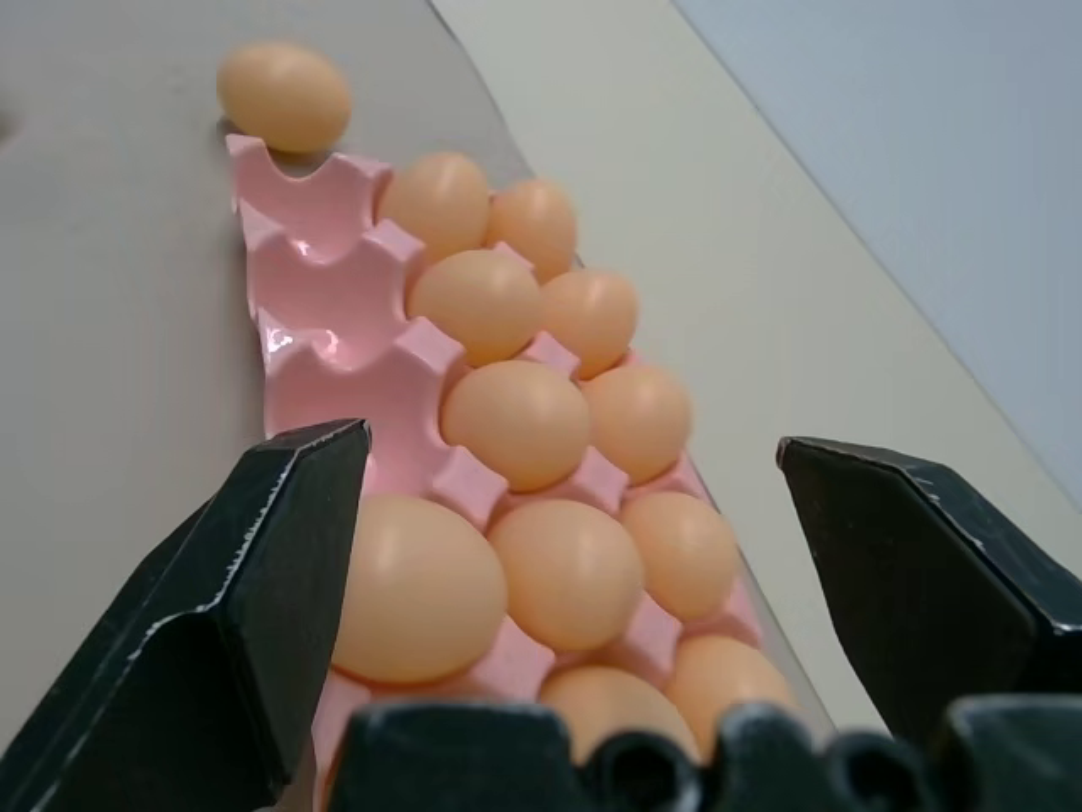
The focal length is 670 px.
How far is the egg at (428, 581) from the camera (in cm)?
13.8
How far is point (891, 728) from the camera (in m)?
0.076
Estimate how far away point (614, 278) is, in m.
0.256
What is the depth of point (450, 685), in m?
0.144
